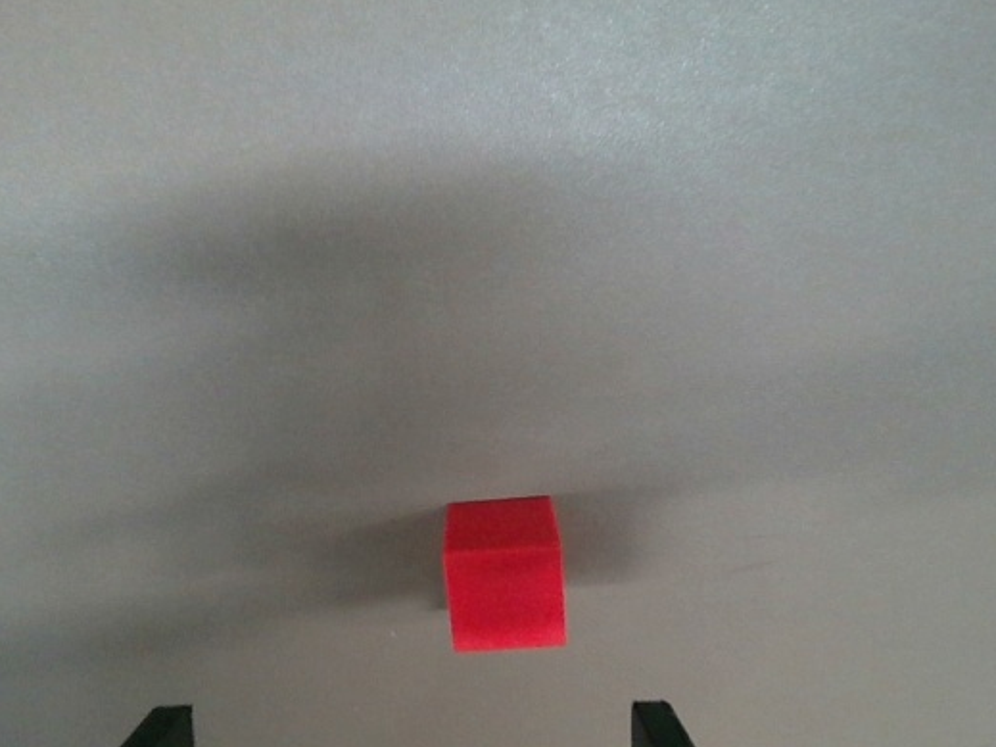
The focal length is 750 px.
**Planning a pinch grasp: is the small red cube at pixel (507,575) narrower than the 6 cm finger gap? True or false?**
true

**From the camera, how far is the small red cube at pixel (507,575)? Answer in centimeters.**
roughly 22.2 cm

